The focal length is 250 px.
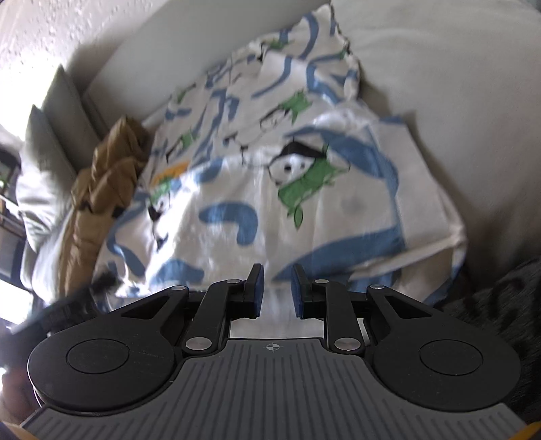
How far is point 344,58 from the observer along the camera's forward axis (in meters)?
0.295

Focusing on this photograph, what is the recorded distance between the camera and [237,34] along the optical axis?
460 millimetres

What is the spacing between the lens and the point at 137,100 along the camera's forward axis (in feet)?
2.098

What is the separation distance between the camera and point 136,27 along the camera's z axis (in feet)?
1.568

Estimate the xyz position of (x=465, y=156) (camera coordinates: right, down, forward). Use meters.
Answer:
(0.138, -0.043, 0.143)

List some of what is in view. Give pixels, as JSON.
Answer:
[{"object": "dark furry rug", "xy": [500, 298]}]

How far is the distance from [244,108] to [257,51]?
20.1 centimetres

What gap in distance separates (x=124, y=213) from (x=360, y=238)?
371 mm

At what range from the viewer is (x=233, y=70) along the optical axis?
43.5 centimetres

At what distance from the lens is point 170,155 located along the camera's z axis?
420mm

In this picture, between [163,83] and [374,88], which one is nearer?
[374,88]

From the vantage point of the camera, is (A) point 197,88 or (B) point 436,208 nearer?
(B) point 436,208

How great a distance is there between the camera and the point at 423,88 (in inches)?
7.01

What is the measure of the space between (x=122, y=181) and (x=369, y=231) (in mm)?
405

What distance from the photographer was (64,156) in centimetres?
70.5

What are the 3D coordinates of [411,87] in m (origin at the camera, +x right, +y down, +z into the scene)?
(0.126, -0.119, 0.189)

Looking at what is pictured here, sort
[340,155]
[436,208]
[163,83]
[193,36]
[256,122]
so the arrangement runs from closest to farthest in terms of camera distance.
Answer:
[436,208], [340,155], [256,122], [193,36], [163,83]

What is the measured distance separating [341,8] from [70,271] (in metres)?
0.650
